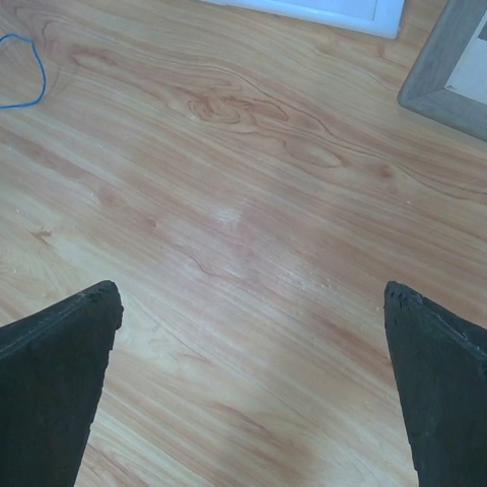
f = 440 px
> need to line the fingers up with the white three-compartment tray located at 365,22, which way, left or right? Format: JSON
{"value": "right"}
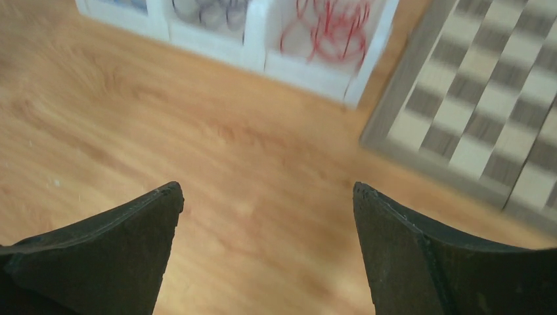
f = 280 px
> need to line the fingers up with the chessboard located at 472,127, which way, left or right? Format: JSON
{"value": "right"}
